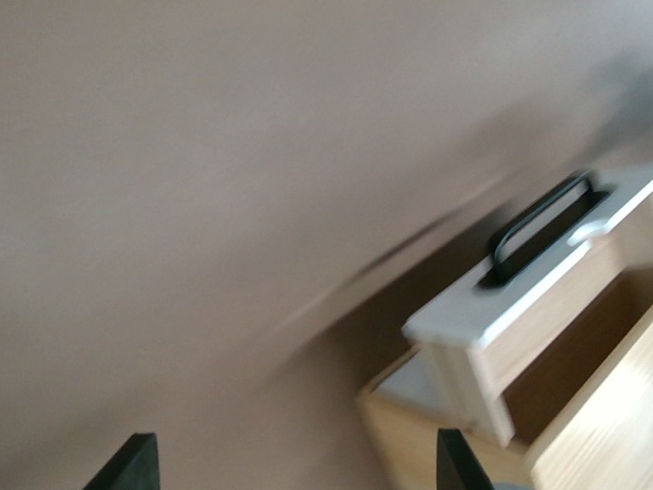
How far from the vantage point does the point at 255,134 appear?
0.428m

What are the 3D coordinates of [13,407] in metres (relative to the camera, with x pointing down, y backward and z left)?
(0.115, -0.327, 0.220)

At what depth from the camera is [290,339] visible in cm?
44.6

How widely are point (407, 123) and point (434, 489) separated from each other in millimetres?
382

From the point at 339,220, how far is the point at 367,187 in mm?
50

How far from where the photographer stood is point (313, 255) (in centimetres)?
46.1

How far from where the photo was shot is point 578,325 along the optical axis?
53.0 centimetres

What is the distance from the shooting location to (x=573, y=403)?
35.2 cm

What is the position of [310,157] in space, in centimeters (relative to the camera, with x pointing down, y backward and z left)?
(-8.4, -45.9, 1.5)

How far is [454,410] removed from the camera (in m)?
0.396

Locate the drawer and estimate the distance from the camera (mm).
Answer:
[546, 258], 404 mm

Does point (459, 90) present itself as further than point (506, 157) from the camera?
No

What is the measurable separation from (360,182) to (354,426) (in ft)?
0.834

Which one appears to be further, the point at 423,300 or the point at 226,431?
the point at 423,300

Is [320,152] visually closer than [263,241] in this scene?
No

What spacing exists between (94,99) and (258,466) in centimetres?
34.1

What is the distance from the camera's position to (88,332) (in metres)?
0.353

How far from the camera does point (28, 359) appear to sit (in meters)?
0.332
